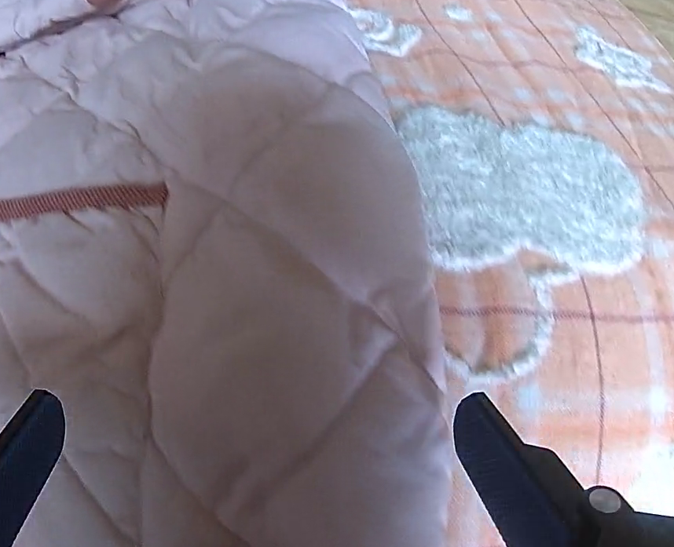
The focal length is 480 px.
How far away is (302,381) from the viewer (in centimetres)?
13.5

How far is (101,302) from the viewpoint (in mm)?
148

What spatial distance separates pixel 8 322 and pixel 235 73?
140mm

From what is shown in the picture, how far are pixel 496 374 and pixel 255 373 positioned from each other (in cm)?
8.0

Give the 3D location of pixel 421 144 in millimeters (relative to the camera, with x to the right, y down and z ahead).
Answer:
(40, -58, 213)

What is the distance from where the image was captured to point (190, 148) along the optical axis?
0.183 meters

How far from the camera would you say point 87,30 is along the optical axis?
0.256 m

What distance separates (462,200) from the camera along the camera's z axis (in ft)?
0.639

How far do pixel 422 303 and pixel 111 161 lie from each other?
5.48 inches

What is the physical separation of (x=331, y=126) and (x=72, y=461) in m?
0.149

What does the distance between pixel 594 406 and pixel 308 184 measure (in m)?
0.130

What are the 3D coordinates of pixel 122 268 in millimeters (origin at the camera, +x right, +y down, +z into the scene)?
(-74, -1, 155)

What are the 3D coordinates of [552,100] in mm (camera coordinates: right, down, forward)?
(118, -90, 228)

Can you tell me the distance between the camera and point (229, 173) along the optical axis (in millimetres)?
173

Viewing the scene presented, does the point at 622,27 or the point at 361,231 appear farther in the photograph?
the point at 622,27

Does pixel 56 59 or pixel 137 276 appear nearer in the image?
pixel 137 276

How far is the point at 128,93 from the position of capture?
0.689ft

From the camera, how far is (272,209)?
0.536 feet

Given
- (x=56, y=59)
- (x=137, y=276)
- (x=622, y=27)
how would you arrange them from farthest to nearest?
(x=622, y=27) → (x=56, y=59) → (x=137, y=276)

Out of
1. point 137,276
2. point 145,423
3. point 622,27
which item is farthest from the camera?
point 622,27

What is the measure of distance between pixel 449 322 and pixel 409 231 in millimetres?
36

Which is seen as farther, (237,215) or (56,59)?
(56,59)

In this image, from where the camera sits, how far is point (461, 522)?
129 mm
